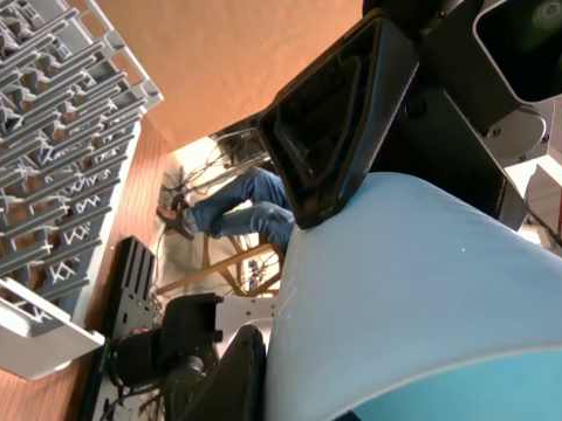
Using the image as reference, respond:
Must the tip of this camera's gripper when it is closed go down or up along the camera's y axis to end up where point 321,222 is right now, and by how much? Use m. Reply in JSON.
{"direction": "up", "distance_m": 0.030}

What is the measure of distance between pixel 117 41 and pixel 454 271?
68.2 centimetres

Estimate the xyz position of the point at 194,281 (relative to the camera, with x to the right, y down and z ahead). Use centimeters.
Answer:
(-46.5, 38.0, 202.7)

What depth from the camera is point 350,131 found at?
0.11 m

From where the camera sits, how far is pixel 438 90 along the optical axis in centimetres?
14.8

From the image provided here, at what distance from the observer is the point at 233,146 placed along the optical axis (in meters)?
3.47

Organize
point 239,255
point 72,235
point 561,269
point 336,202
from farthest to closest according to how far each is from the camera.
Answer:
point 239,255 > point 72,235 > point 336,202 > point 561,269

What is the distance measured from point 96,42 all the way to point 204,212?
4.883ft

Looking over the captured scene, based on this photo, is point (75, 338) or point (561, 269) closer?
point (561, 269)

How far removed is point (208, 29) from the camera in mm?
711

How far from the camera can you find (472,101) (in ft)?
0.50

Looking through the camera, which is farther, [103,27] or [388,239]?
[103,27]

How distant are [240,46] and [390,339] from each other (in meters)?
0.77

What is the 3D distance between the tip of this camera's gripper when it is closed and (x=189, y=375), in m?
0.34

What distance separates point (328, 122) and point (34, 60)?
1.683 ft

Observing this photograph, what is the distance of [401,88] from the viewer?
0.12m

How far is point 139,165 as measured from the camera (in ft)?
2.34

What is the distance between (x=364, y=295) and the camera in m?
0.07

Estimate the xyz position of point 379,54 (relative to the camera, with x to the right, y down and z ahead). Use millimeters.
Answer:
(31, -49, 120)

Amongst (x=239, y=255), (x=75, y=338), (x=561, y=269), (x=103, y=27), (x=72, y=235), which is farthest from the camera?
(x=239, y=255)

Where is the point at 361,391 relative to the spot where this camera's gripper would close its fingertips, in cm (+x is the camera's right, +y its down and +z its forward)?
(1.6, -1.0, -4.6)

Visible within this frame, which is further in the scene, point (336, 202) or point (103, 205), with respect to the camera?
point (103, 205)

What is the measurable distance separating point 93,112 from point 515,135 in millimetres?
501

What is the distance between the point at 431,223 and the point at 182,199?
205.0cm

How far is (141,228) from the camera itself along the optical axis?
2.112ft

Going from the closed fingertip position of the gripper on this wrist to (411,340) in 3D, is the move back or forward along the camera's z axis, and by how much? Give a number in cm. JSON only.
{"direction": "back", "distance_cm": 4.3}

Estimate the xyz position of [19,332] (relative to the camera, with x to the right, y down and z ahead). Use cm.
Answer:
(-22.5, 10.5, 31.3)
